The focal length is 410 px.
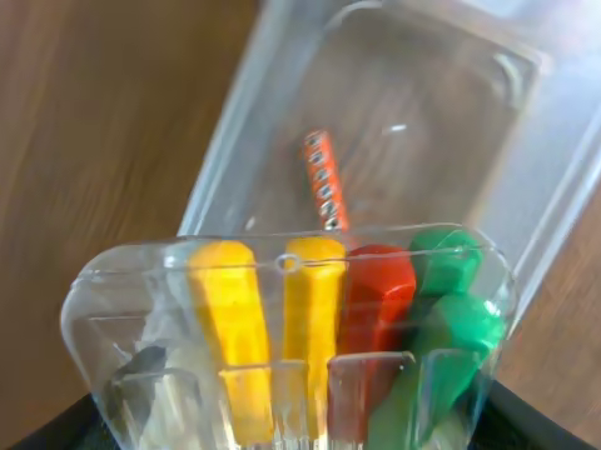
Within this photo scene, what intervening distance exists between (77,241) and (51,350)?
10.5cm

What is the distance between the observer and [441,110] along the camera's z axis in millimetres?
296

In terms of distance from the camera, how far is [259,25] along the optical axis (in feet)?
0.99

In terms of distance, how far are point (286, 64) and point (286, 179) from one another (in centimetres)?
8.6

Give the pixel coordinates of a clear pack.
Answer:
(291, 338)

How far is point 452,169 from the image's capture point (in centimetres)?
30.2

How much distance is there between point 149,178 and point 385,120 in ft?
0.62

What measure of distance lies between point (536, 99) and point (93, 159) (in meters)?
0.34

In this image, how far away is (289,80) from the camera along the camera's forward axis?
0.30 meters

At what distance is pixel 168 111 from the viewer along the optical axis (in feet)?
1.04

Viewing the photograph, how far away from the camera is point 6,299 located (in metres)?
0.36

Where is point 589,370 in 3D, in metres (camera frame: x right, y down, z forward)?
(0.226, 0.114, 0.313)

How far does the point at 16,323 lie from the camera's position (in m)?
0.36

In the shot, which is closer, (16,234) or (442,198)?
(442,198)

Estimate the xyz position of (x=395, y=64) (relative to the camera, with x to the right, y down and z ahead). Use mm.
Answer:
(69, -117, 295)

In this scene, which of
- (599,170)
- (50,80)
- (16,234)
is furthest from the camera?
(16,234)

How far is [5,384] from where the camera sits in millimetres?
373

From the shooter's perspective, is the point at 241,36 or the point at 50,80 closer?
the point at 241,36
